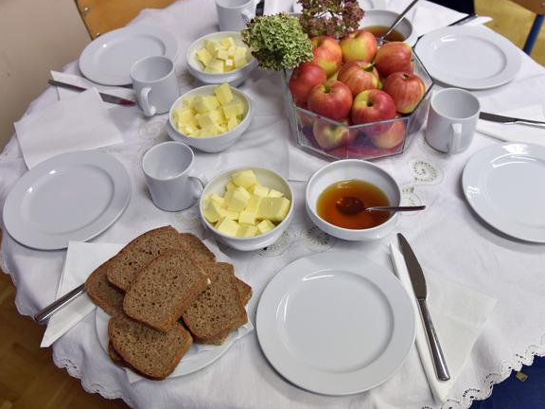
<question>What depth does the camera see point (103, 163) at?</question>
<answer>About 112.3 cm from the camera.</answer>
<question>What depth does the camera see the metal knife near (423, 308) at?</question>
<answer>About 93.1 cm from the camera.</answer>
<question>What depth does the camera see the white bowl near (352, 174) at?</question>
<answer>About 106.4 cm from the camera.</answer>
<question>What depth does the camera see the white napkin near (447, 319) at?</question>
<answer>About 92.6 cm from the camera.</answer>
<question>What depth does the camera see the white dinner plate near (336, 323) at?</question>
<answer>About 91.8 cm from the camera.</answer>
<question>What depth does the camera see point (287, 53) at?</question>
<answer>About 109.2 cm from the camera.</answer>
